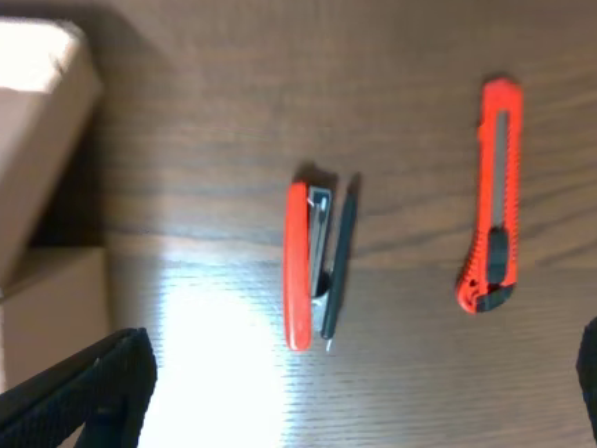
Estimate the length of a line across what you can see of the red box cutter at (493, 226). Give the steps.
Actual size ≈ 14.7 cm
Edges: (482, 311), (512, 82)
Size in the image = √((512 − 482)² + (311 − 82)²) = 231 px
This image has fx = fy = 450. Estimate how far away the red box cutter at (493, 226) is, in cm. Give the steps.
Distance from the camera = focal length × actual size / size in the image = 450 × 14.7 / 231 = 28.6 cm
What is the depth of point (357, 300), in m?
0.296
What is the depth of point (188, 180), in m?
0.277
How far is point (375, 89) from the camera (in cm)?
27.8
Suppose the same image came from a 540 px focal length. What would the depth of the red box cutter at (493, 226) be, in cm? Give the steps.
Distance from the camera = focal length × actual size / size in the image = 540 × 14.7 / 231 = 34.4 cm
